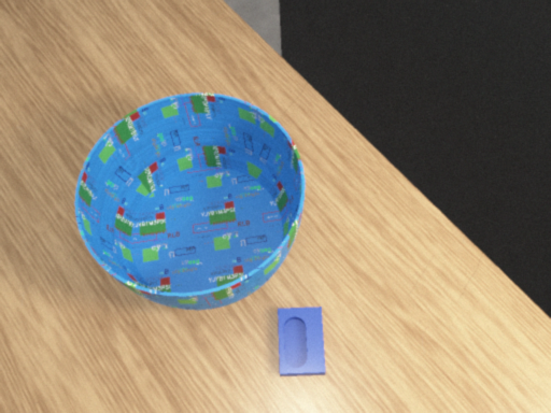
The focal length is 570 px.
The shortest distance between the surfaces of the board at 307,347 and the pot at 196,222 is 30 mm.
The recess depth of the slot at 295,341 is 9 mm.
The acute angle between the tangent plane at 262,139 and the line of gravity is 9 degrees.
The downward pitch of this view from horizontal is 63 degrees.
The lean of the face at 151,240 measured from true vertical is 90 degrees.
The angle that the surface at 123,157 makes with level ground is 81 degrees.
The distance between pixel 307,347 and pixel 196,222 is 201 mm.
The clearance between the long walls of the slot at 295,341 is 24 mm.
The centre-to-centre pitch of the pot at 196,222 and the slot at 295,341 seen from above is 168 mm.
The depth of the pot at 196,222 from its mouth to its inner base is 117 mm.
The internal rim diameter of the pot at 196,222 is 225 mm.
